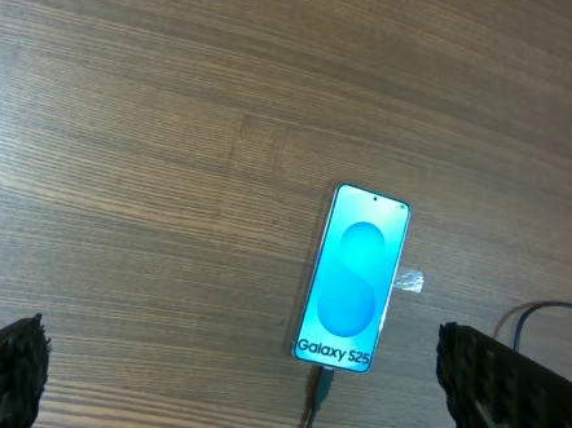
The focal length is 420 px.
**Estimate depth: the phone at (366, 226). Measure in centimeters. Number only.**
34.5

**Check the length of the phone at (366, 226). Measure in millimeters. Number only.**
146

